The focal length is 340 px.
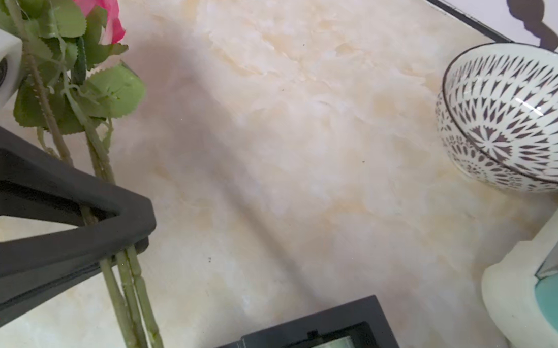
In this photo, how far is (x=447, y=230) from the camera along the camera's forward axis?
0.951ft

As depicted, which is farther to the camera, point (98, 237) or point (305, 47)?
point (305, 47)

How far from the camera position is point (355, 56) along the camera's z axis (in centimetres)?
36.8

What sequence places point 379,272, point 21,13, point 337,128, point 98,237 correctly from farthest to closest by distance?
point 337,128 > point 379,272 > point 21,13 > point 98,237

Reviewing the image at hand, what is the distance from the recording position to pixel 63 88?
6.32 inches

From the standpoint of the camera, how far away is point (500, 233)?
295 mm

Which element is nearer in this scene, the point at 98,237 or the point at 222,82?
the point at 98,237

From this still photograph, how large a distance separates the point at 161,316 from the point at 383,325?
0.142 metres

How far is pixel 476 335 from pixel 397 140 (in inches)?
5.81

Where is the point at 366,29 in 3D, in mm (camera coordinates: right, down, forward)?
(86, -141, 388)

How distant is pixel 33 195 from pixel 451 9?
1.527 feet

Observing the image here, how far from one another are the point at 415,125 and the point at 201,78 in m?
0.201

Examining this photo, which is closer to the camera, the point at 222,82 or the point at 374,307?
the point at 374,307

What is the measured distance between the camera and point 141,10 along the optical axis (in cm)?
36.9

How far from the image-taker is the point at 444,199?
11.91 inches

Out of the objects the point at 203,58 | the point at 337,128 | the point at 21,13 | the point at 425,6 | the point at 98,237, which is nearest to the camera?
the point at 98,237

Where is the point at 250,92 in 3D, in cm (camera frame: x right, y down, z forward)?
(-3.1, -7.3, 33.1)

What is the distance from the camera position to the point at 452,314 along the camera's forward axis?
0.260 meters

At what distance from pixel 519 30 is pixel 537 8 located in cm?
2.2

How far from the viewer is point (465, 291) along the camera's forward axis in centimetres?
26.9

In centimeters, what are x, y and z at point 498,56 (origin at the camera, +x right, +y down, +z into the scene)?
(16.5, -8.5, 30.9)

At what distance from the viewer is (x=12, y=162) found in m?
0.109

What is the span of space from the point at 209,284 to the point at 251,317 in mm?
37
